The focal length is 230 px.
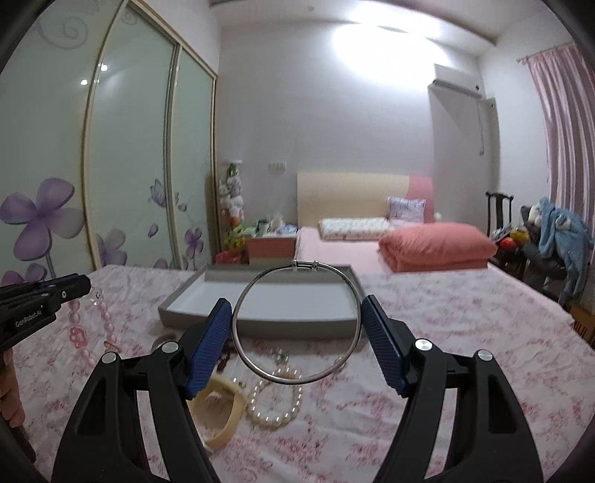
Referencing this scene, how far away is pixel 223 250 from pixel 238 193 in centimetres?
68.5

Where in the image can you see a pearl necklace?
(275,411)

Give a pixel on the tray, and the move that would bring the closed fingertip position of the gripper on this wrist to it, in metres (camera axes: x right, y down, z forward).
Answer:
(257,325), offset (-0.056, 0.079, 0.169)

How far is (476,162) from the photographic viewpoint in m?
2.151

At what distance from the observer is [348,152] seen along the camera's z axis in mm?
2238

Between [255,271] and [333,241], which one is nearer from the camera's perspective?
[255,271]

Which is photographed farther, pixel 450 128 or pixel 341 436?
pixel 450 128

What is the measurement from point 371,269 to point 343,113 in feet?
5.685

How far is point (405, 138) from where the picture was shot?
2.161 meters

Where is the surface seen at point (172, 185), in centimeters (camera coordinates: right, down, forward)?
(-94.8, -42.7, 153.0)

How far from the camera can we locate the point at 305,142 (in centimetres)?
223.4

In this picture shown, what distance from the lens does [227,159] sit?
2.301 metres

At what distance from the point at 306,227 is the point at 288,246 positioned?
1.132ft

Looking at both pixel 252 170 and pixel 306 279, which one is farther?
pixel 252 170

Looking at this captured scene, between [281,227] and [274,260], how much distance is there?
1.118 feet

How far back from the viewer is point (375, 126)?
2.153 m

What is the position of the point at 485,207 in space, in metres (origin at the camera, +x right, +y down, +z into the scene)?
(2.490, -0.457, 2.265)

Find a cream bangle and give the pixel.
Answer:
(229, 409)

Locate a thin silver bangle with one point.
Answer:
(315, 376)

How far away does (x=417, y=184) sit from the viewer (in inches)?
86.51

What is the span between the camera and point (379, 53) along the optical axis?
1.909 meters
